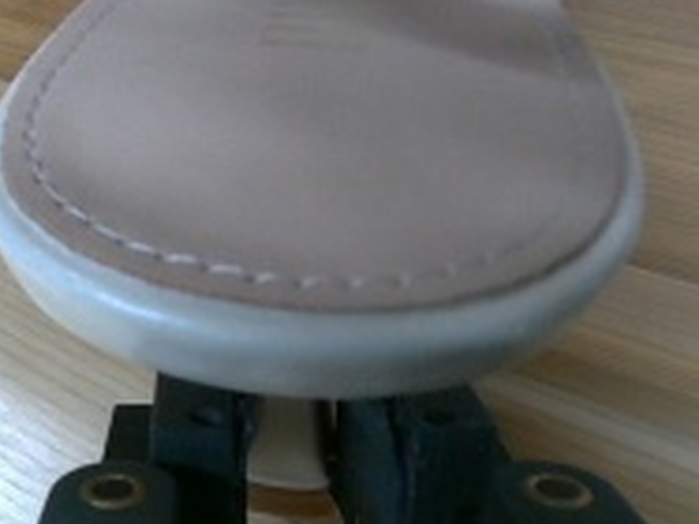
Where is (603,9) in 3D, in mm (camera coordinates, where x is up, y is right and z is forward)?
(51, 50, 179)

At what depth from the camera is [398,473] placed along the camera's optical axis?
0.08 metres

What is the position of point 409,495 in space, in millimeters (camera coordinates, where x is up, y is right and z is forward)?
(-21, 5, 75)

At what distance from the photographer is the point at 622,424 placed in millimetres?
124

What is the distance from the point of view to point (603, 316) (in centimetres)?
13.1

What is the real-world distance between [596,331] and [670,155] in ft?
0.14

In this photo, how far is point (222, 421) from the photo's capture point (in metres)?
0.07

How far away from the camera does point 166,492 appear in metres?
0.07

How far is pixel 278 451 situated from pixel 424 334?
0.03 m

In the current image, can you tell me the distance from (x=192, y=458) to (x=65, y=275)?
21 mm

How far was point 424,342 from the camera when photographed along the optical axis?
0.07 metres

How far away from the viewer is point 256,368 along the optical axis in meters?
0.07

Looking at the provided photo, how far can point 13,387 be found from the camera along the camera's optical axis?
12.4 centimetres

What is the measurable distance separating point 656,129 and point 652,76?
14 mm

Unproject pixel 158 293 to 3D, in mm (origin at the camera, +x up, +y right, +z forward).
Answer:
(-3, -17, 72)

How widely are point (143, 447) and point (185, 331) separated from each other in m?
0.02

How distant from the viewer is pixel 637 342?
128 mm
